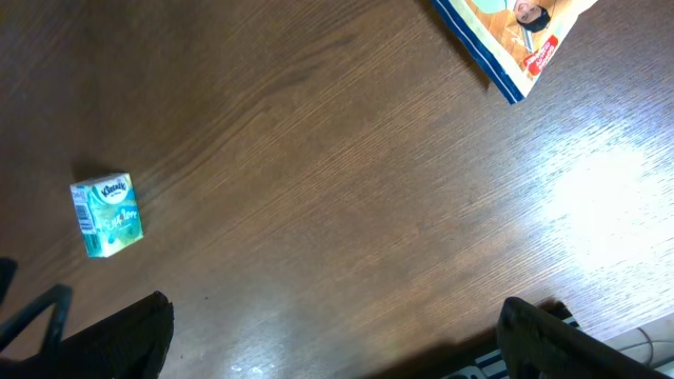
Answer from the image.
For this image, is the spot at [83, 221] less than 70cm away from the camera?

yes

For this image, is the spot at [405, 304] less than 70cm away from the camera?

yes

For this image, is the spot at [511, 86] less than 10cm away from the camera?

no

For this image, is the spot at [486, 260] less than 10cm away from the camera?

no

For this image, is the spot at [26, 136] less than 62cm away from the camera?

yes

